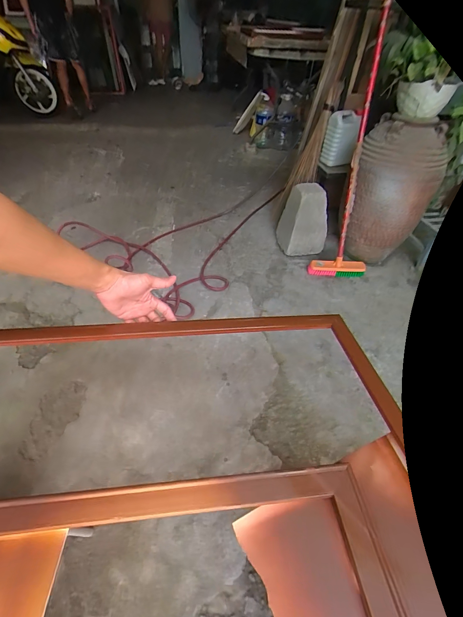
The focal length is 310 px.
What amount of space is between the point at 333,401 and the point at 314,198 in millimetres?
953

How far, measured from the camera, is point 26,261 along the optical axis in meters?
0.38

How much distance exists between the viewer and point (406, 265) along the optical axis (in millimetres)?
1573

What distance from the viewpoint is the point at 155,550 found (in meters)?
0.71

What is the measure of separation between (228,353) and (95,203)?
150.1cm

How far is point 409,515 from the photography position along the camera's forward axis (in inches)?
15.56

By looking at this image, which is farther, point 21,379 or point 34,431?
point 21,379

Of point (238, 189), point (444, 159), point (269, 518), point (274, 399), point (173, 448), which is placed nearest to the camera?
point (269, 518)

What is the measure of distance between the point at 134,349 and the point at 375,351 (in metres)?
0.91

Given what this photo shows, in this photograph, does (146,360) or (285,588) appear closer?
(285,588)

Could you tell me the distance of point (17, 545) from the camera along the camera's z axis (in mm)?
360

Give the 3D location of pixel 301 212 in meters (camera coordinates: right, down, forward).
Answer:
(0.348, -0.479, 1.527)

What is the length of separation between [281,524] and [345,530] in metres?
0.08

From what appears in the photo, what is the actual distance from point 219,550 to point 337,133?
1.72 m

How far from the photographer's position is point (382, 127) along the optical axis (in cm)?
126.4

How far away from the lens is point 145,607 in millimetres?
641

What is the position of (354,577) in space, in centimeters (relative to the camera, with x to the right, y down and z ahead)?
(13.9, 30.4, 34.7)

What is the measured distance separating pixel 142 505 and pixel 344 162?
174.9 cm

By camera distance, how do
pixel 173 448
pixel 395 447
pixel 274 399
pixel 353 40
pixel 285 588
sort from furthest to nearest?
pixel 353 40 → pixel 274 399 → pixel 173 448 → pixel 395 447 → pixel 285 588

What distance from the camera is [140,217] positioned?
1943mm

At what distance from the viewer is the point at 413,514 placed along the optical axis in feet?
1.30

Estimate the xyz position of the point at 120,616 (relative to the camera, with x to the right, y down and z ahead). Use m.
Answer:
(-0.228, 0.631, 0.630)

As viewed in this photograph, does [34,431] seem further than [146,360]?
No
